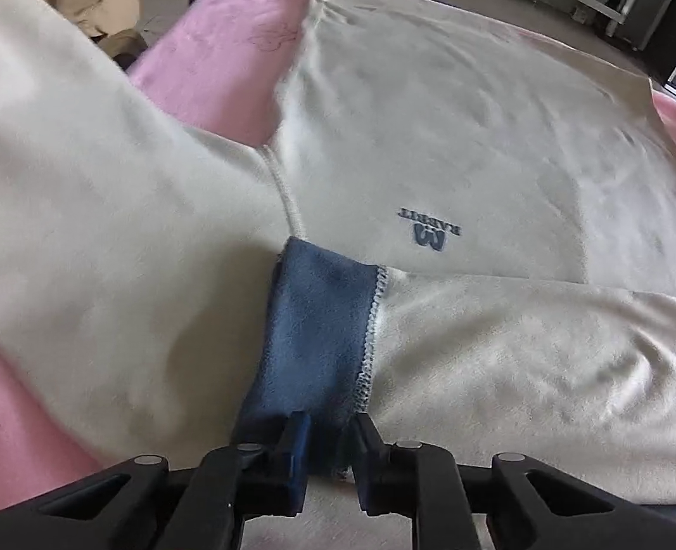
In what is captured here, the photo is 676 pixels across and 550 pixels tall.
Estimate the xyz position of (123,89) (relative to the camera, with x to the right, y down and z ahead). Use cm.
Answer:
(-9.8, -8.8, 19.0)

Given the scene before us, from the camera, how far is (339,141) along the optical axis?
0.256 m

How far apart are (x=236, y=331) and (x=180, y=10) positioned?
4.275ft

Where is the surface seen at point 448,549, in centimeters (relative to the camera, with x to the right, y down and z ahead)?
(1.7, 4.0, 6.0)

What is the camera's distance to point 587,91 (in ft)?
1.357

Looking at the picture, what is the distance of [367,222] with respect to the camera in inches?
8.49

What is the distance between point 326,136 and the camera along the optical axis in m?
0.255

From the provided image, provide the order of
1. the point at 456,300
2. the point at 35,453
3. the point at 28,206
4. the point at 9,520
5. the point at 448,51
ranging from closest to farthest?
the point at 9,520, the point at 35,453, the point at 28,206, the point at 456,300, the point at 448,51

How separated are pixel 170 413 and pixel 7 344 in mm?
74

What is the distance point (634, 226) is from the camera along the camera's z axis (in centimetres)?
28.7

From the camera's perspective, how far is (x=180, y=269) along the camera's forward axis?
0.179 m

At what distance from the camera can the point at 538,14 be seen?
1.794m

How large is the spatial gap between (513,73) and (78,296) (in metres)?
0.391

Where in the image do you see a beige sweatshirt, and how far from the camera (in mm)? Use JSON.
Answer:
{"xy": [475, 122], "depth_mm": 306}

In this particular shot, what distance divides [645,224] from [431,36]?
0.804 feet

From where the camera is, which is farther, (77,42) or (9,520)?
(77,42)

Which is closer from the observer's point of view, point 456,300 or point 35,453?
point 35,453

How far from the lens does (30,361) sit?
0.491 feet
